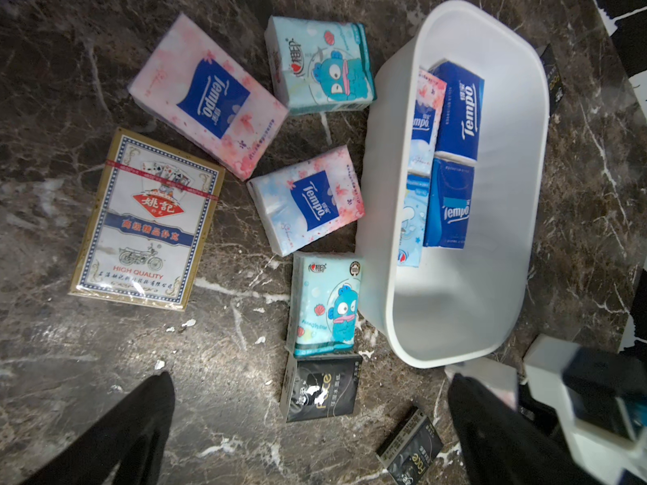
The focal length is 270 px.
**Pixel (445, 252) to pixel (205, 41), how far? [millimetres] A rough figure will do. Just the number.**
270

**Farther one, pixel (445, 252) or pixel (627, 307)?**
pixel (627, 307)

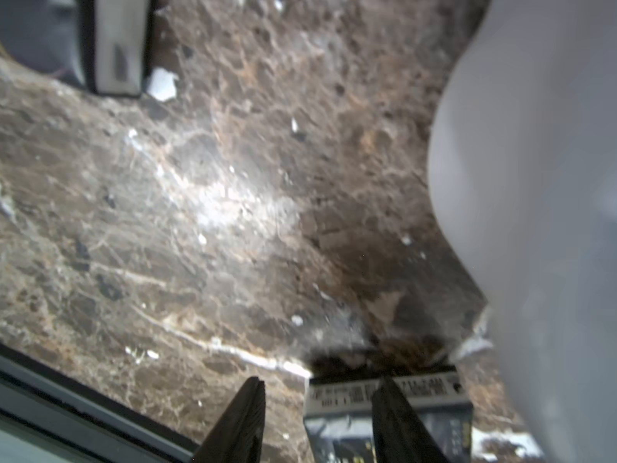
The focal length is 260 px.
**Pixel (100, 435) to pixel (237, 261), how far? [millimetres] A rough figure will do. Just the number.**
138

**Farther one, pixel (291, 163) or pixel (490, 399)?**
pixel (490, 399)

